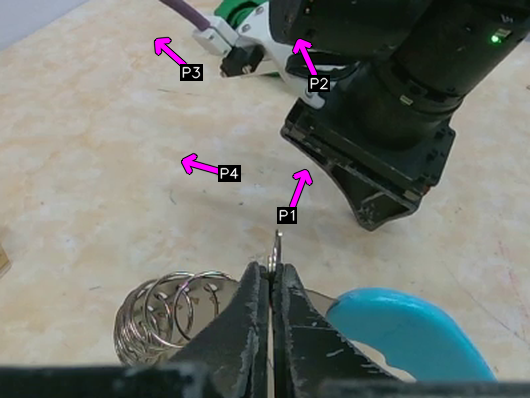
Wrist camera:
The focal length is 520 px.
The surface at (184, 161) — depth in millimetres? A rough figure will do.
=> roughly 473 millimetres
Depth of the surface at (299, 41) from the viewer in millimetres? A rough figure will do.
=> roughly 227 millimetres
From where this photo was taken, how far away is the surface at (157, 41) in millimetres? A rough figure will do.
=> roughly 652 millimetres
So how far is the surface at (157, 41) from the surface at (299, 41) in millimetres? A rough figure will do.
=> roughly 467 millimetres
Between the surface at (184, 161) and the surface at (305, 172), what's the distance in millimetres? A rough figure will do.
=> roughly 110 millimetres
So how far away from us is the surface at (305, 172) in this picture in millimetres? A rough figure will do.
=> roughly 458 millimetres
